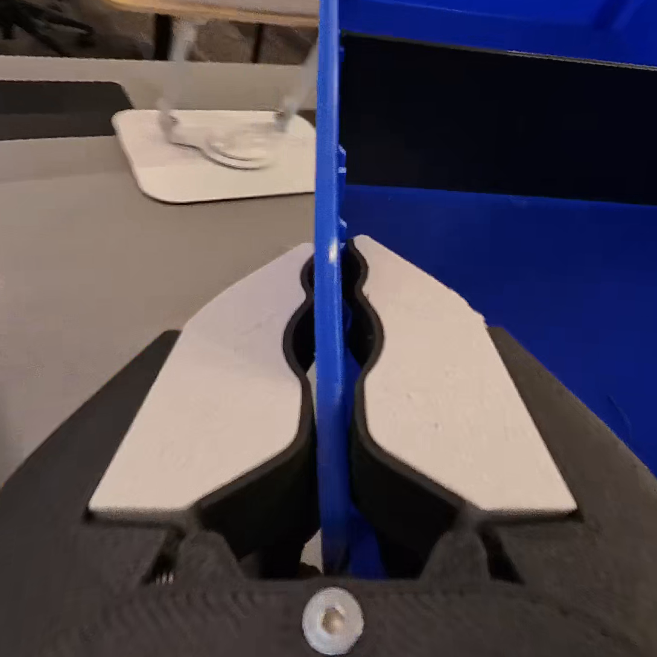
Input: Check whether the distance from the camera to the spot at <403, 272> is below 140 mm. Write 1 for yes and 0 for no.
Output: 1
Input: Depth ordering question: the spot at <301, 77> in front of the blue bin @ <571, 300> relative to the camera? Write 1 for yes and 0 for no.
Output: 0
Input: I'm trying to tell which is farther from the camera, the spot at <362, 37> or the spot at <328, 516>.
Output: The spot at <362, 37> lies farther out.
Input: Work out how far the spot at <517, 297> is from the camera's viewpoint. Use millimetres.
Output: 201 mm.
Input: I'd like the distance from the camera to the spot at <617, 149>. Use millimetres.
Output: The spot at <617, 149> sits about 191 mm away.
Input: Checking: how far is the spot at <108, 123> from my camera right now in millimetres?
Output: Approximately 490 mm.
